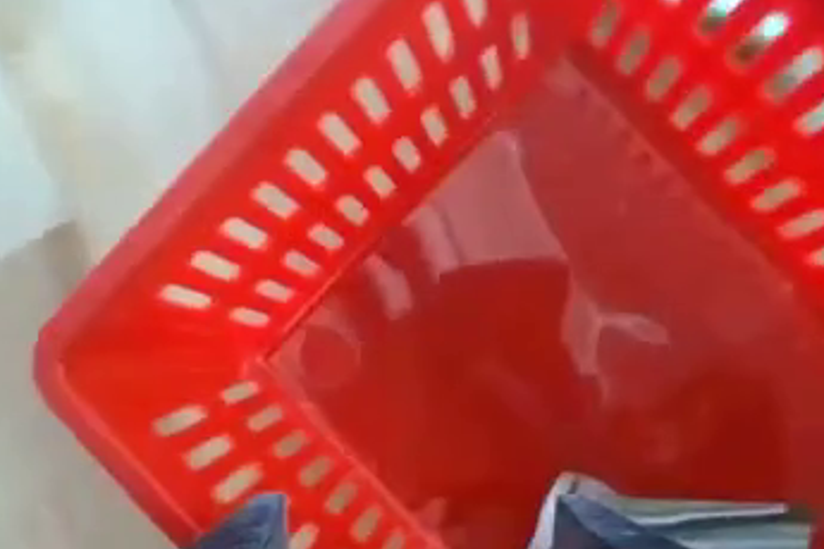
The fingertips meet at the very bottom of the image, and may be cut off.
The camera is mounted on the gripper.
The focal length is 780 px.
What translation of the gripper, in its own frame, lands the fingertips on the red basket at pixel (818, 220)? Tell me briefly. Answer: Shift 6.5 centimeters right, 3.7 centimeters up and 3.3 centimeters forward.
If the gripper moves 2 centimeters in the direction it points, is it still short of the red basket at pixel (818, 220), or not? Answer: Yes.
